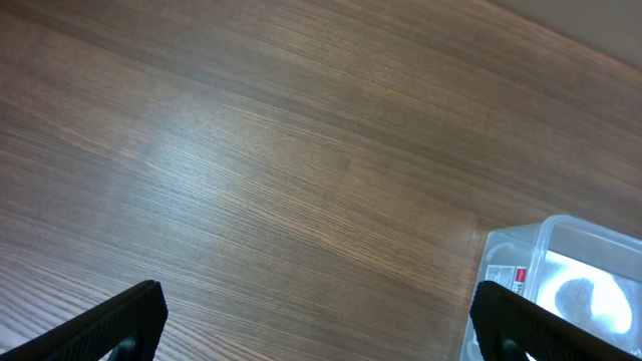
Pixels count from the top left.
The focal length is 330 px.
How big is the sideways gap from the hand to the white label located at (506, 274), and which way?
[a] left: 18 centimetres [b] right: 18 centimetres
[b] right: 18 centimetres
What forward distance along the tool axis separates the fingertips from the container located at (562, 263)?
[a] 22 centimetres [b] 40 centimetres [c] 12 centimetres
[a] 22 centimetres
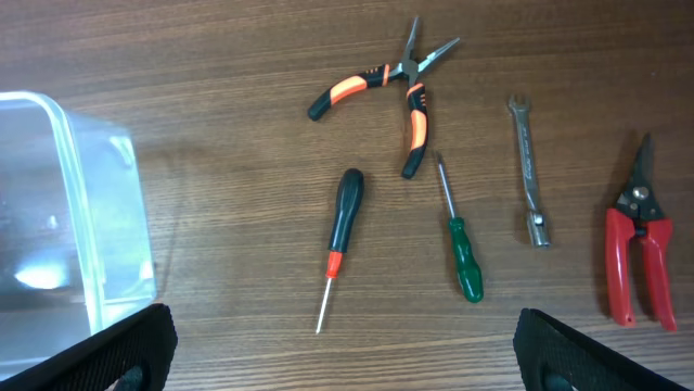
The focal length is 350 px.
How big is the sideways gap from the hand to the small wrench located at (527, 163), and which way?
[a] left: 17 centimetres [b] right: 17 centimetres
[b] right: 17 centimetres
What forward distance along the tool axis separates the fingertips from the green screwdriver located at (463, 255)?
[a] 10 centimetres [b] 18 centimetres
[b] 18 centimetres
